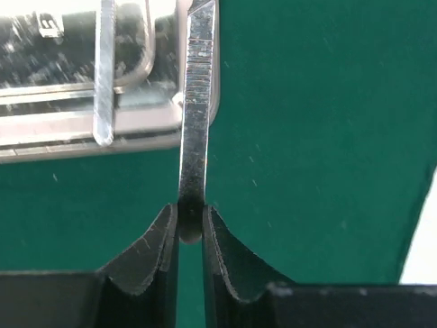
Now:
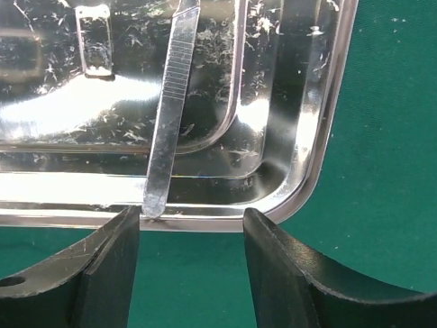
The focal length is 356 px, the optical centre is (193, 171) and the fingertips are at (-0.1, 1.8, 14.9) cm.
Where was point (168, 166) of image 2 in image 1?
[109, 97]
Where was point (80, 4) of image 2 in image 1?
out of view
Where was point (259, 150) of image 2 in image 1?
[174, 80]
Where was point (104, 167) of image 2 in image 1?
[61, 107]
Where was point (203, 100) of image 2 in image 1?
[127, 43]
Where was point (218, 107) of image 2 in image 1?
[138, 46]
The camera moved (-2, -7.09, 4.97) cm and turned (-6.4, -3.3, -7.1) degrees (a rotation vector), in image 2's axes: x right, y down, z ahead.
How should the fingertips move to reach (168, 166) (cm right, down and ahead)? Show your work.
Same point in image 1: (109, 97)
Lens distortion: small
Without the rotation = (109, 97) rotated by (6.4, 3.3, 7.1) degrees = (140, 47)
Disparity in y = 47 - 166 = -119 px
Pixels from centre = 47 - 171 = -124 px
Depth = (focal length · move down - pixels from centre · move ahead) / disparity = (356 · (-7.09) - (-124) · 4.97) / (-119) = (-2524.04 - (-616.28)) / (-119) = -1907.76 / (-119) = 16.0 cm
Right of the camera = (x - centre x) · depth / focal length = (168 - 193) · 16.0 / 356 = -1.1 cm
Down from the camera = (y - centre y) · depth / focal length = (166 - 171) · 16.0 / 356 = -0.2 cm
From the fingertips = (right, down, depth) - fingertips = (-1.1, -0.2, 16.0) - (-0.1, 1.8, 14.9) = (-1.0, -2.0, 1.1) cm
Between the fingers? no
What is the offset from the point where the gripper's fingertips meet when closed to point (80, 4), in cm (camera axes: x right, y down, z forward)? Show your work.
Same point in image 1: out of view, so can't triangulate
Estimated depth ≈ 13.0 cm
Right of the camera = (x - centre x) · depth / focal length = (80 - 193) · 13.0 / 356 = -4.1 cm
Down from the camera = (y - centre y) · depth / focal length = (4 - 171) · 13.0 / 356 = -6.1 cm
From the fingertips = (right, down, depth) - fingertips = (-4.1, -6.1, 13.0) - (-0.1, 1.8, 14.9) = (-4.0, -7.9, -1.9) cm
Between the fingers? no
